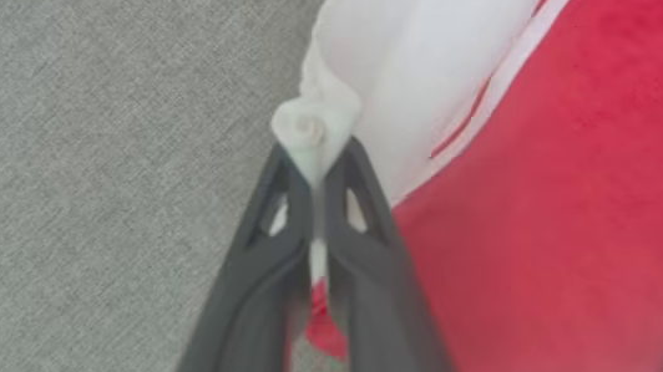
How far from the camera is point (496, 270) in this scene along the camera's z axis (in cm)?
20.8

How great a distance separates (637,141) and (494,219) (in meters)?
0.054

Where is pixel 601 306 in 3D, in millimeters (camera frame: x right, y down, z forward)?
(90, 40, 206)

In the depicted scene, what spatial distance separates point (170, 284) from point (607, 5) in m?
0.180

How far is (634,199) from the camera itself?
20.1 cm

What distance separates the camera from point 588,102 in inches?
7.88

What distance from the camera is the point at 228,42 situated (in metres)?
0.219

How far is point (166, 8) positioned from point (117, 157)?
0.191 ft

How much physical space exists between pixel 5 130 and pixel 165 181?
6.9cm

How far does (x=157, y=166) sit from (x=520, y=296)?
0.135 m

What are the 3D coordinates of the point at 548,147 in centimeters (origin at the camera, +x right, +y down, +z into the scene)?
(7.3, -1.3, 20.3)

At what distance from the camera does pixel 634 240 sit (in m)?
0.202

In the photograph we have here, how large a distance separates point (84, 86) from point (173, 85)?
3.6 centimetres

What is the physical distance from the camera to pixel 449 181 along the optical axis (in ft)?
0.684

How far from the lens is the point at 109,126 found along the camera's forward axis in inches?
8.97

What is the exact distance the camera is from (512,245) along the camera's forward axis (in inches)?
8.14

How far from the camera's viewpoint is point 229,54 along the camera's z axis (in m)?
0.219

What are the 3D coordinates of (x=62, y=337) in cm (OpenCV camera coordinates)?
(-9.8, 5.5, 23.3)
